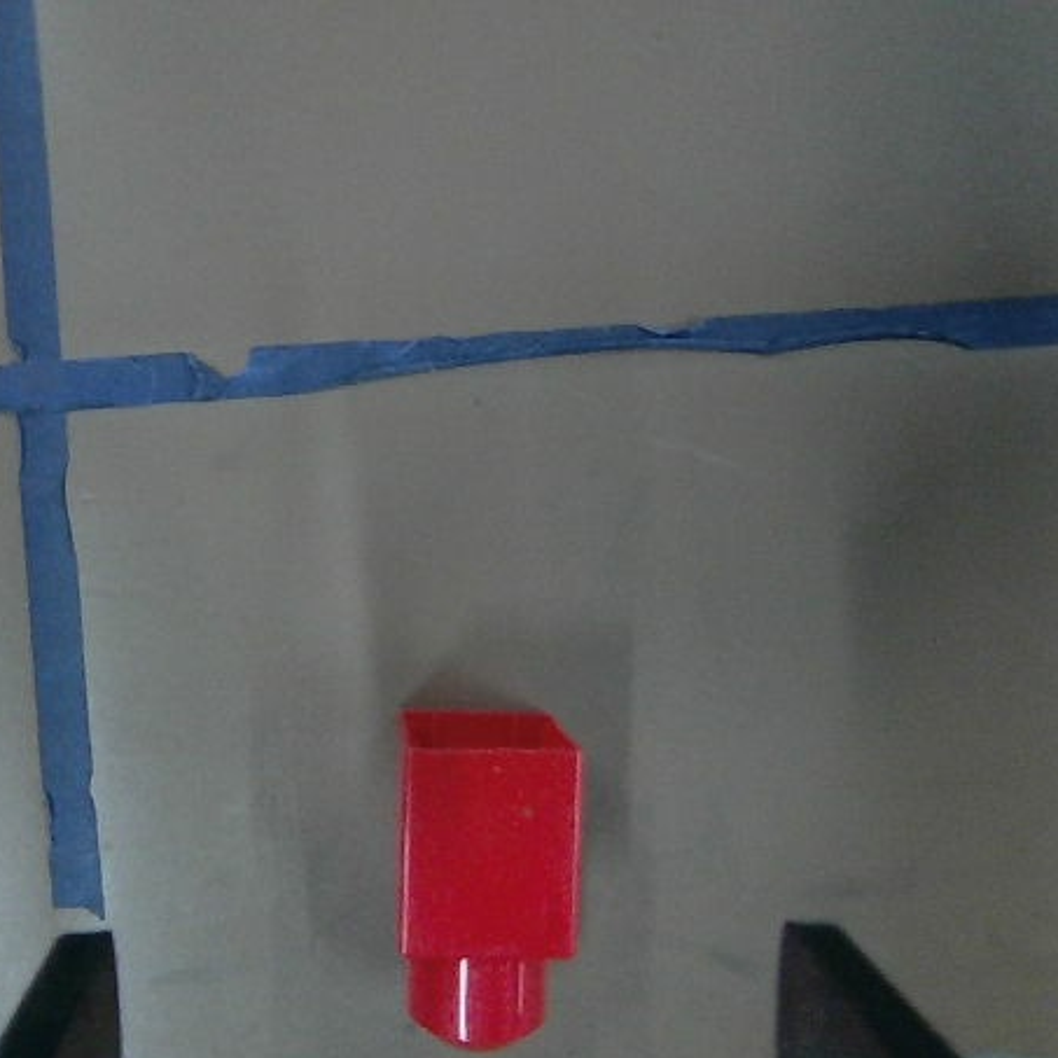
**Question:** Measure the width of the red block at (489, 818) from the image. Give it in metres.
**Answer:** Best guess: 0.03 metres.

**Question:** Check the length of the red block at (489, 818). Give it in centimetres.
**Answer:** My estimate is 6 centimetres.

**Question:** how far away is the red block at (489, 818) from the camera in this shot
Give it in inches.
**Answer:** 7 inches, roughly.

